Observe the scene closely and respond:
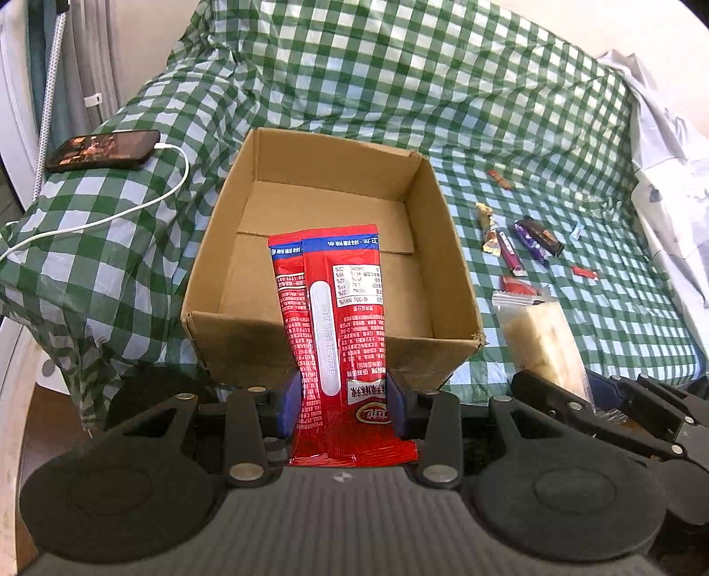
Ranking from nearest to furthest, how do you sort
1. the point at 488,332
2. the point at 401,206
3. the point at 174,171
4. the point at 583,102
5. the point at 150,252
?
the point at 150,252 → the point at 174,171 → the point at 488,332 → the point at 401,206 → the point at 583,102

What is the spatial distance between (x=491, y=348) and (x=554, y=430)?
0.396 metres

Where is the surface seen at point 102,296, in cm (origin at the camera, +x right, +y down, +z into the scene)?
(-22.8, 0.0, 24.9)

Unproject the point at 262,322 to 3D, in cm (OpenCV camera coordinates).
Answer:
(-6.6, 2.1, 25.8)

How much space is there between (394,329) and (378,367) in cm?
25.0

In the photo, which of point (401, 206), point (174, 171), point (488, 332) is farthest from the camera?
point (401, 206)

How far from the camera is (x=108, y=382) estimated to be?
0.321 m

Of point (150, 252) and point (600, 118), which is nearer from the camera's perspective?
point (150, 252)

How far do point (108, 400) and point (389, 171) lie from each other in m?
0.559

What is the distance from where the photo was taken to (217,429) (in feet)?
0.287

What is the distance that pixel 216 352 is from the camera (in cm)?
29.0

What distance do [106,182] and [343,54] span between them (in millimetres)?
573

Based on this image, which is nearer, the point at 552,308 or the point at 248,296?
the point at 552,308

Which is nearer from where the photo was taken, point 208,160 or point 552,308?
point 552,308

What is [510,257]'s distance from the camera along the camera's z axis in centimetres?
55.7

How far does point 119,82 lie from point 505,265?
3.894 ft

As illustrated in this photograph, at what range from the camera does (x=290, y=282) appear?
16.7cm

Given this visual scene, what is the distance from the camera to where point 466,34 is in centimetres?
54.5

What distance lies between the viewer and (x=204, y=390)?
13.46 inches

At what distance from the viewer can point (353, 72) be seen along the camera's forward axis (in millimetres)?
617

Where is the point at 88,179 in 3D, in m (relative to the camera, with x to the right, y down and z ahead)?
(-0.298, -0.136, 0.280)

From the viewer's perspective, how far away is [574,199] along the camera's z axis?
2.498 feet

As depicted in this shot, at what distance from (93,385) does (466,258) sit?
23.65 inches
